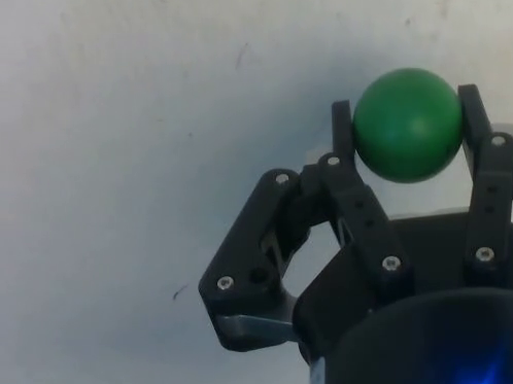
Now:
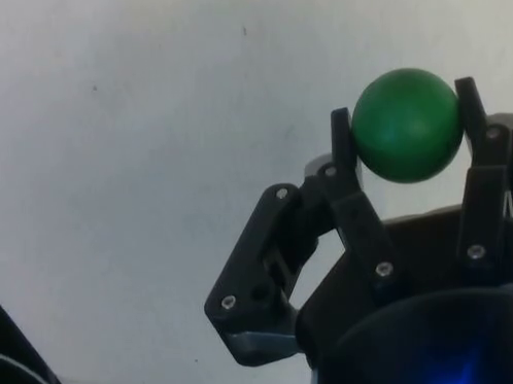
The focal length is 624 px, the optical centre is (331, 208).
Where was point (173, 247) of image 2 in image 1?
[77, 242]
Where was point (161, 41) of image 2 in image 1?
out of view
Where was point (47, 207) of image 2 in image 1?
out of view
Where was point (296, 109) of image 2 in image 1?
[245, 20]
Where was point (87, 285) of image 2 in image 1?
out of view
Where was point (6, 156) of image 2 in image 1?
out of view
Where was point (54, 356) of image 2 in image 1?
out of view
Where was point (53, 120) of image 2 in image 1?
out of view
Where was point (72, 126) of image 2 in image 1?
out of view
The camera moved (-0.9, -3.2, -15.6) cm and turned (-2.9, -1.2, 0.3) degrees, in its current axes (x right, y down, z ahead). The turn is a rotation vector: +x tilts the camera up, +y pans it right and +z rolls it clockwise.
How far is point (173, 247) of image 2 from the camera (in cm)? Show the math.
Same point in image 1: (77, 242)
Lens distortion: small
Corrected for the turn = (77, 242) rotated by (2.9, 1.2, -0.3) degrees = (93, 212)
Parallax in x = 93 − 173 = -80 px
Pixels from centre = 93 − 331 = -238 px
Depth = (focal length × move right − pixels from centre × move ahead) ÷ parallax = (624 × (-0.9) − (-238) × (-15.6)) ÷ (-80) = (-561.6 − 3712.8) ÷ (-80) = -4274.4 ÷ (-80) = 53.4 cm
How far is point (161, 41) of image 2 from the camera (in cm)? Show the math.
Same point in image 1: out of view, so can't triangulate
Depth ≈ 41.2 cm
